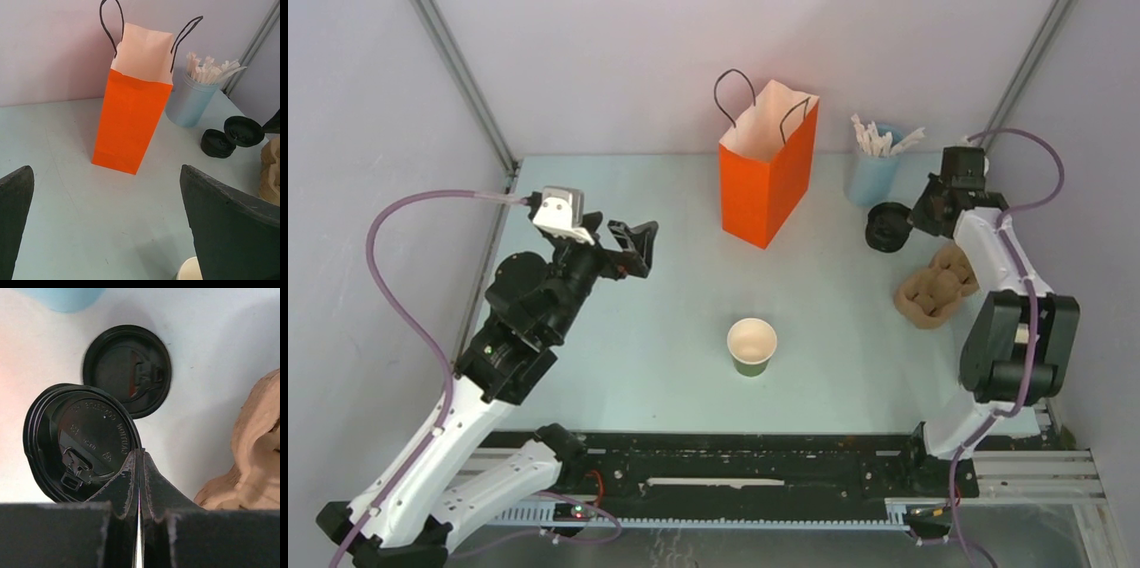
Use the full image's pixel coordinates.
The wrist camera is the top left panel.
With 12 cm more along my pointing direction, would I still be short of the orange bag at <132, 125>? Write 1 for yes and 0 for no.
1

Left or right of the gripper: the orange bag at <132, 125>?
Right

